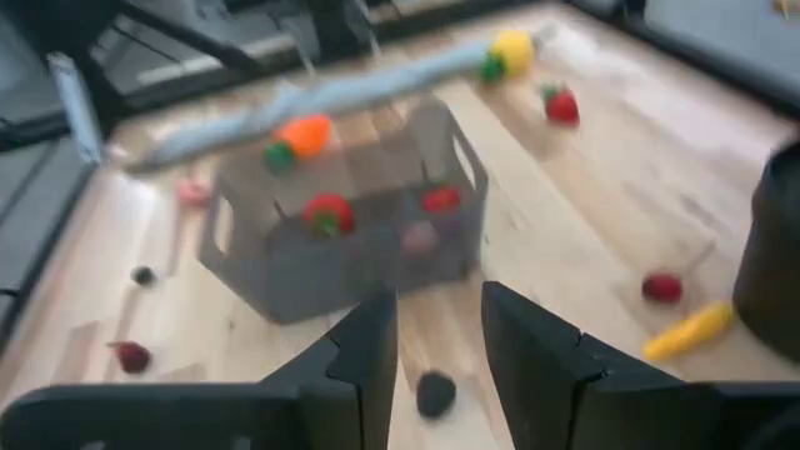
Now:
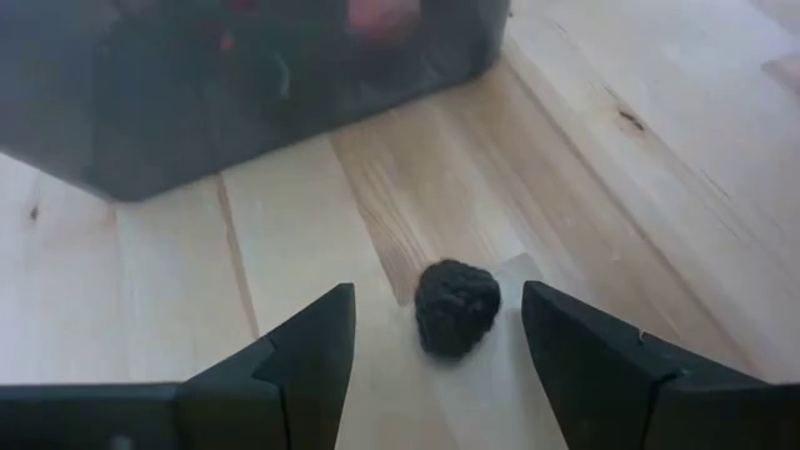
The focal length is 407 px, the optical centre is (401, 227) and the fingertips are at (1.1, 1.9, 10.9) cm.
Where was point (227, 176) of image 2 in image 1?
[331, 315]
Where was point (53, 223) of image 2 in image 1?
[241, 332]
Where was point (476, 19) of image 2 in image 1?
[465, 242]
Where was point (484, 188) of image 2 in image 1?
[459, 338]
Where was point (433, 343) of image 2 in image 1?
[425, 410]
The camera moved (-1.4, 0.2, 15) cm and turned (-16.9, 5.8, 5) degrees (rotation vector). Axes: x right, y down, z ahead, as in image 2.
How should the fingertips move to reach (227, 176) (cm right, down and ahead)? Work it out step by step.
In image 1: (331, 315)
Lens distortion: small
Corrected for the turn = (331, 315) rotated by (16.9, -5.8, -5) degrees = (292, 202)
Parallax in x = 292 - 227 = 65 px
Pixels from centre = 292 - 401 = -109 px
Depth = (focal length · move right - pixels from centre · move ahead) / parallax = (407 · (-1.4) - (-109) · 15) / 65 = (-569.8 - (-1635)) / 65 = 1065.2 / 65 = 16.4 cm
Right of the camera = (x - centre x) · depth / focal length = (227 - 401) · 16.4 / 407 = -7.0 cm
Down from the camera = (y - centre y) · depth / focal length = (176 - 227) · 16.4 / 407 = -2.1 cm
Offset = (right, down, depth) - fingertips = (-7.0, -2.1, 16.4) - (1.1, 1.9, 10.9) = (-8.1, -4.0, 5.5) cm
Is that point where the fingertips would close? no
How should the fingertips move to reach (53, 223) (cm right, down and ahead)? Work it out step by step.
In image 1: (241, 332)
Lens distortion: small
Corrected for the turn = (241, 332) rotated by (16.9, -5.8, -5) degrees = (203, 227)
Parallax in x = 203 - 53 = 150 px
Pixels from centre = 203 - 401 = -198 px
Depth = (focal length · move right - pixels from centre · move ahead) / parallax = (407 · (-1.4) - (-198) · 15) / 150 = (-569.8 - (-2970)) / 150 = 2400.2 / 150 = 16.0 cm
Right of the camera ≈ -13.9 cm
Down from the camera ≈ -0.2 cm
Offset = (right, down, depth) - fingertips = (-13.9, -0.2, 16.0) - (1.1, 1.9, 10.9) = (-15.0, -2.1, 5.1) cm
Is that point where the fingertips would close? no
